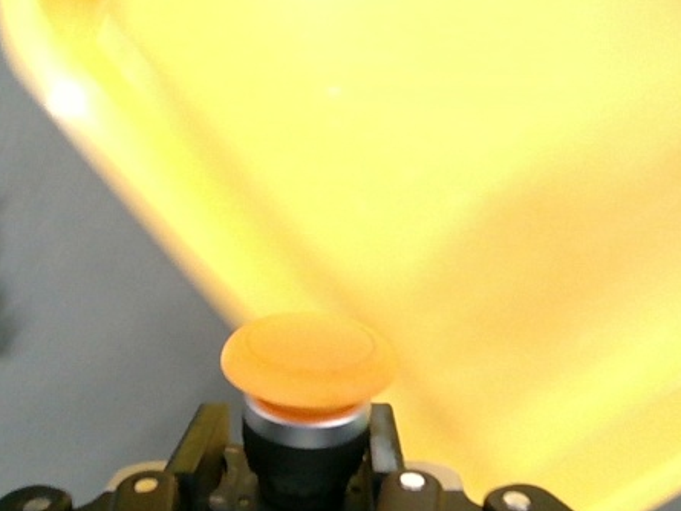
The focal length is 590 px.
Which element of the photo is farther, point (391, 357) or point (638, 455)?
point (638, 455)

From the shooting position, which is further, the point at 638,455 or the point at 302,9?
the point at 638,455

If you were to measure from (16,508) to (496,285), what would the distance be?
20.5 cm

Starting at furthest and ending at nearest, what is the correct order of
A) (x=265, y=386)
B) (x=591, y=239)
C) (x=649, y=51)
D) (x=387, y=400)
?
(x=387, y=400) → (x=591, y=239) → (x=649, y=51) → (x=265, y=386)

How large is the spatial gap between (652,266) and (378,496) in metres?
0.19

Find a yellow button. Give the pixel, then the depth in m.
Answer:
[306,372], 0.122 m

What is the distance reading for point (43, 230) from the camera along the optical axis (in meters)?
0.26

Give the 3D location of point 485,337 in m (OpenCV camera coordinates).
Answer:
(0.066, 0.037, 0.271)

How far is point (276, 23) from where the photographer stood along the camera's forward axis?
0.23 m

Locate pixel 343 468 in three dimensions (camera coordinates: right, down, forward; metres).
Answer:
(0.001, 0.043, 0.121)

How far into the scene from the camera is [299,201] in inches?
9.93

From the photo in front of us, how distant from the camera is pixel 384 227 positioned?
0.839ft

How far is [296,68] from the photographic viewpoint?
236 millimetres

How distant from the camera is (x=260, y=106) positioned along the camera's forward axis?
0.24 metres

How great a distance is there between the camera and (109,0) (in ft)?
0.75

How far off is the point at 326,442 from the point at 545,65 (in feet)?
0.61

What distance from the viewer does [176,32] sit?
0.23 meters

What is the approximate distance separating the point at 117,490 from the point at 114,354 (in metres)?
0.17
